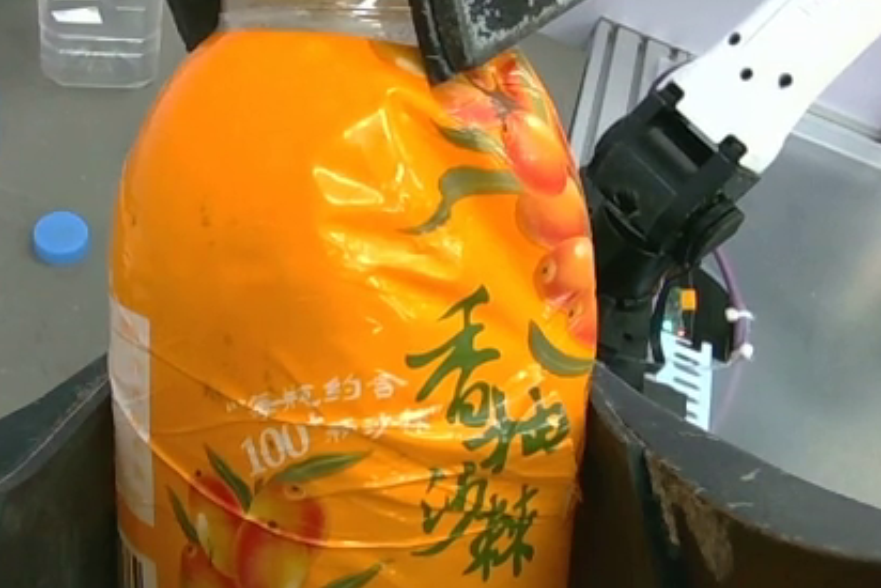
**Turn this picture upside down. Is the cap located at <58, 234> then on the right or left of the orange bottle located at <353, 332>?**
right

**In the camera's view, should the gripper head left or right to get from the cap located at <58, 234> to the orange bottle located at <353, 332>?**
right

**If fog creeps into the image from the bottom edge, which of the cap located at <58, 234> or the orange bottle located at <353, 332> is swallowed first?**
the orange bottle

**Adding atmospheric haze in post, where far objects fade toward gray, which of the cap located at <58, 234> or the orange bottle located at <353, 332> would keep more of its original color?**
the orange bottle

